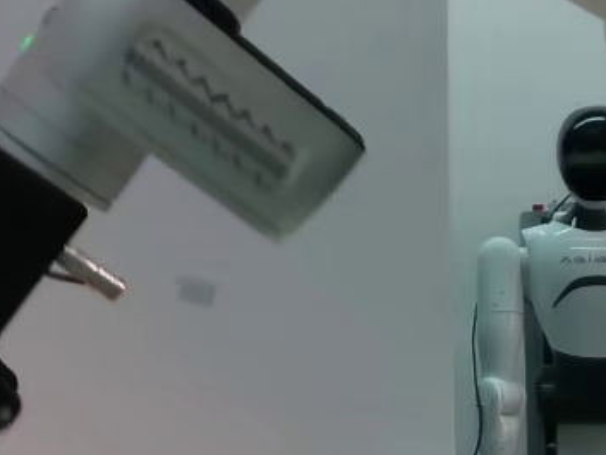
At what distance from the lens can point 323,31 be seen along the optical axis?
2.724ft

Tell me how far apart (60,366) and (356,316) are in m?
0.24

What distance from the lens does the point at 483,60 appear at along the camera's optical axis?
2695 mm

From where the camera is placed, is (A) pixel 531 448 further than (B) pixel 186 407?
Yes

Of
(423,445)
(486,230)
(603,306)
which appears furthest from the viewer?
(486,230)

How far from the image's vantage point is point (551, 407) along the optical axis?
7.655 ft

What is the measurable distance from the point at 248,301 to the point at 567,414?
1673 millimetres

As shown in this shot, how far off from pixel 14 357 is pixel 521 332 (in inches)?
64.73

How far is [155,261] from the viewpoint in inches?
32.94

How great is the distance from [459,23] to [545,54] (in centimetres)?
22.9

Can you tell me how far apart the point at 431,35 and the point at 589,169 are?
1432 mm

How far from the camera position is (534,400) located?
2381 mm

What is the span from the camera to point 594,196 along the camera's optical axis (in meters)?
2.20

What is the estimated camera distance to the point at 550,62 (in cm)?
267.3

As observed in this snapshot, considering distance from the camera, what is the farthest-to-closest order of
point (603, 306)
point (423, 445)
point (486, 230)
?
point (486, 230) → point (603, 306) → point (423, 445)

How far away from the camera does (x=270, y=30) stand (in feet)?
2.75

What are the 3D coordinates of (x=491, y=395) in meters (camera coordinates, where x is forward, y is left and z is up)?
(2.286, -0.411, -0.368)

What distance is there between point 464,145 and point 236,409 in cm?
195.9

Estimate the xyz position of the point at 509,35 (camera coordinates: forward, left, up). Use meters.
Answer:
(2.691, -0.520, 0.486)

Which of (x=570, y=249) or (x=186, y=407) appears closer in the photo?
(x=186, y=407)

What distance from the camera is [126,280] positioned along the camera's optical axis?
838 millimetres

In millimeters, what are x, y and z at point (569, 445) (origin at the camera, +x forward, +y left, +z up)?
(2386, -603, -496)

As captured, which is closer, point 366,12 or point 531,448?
point 366,12
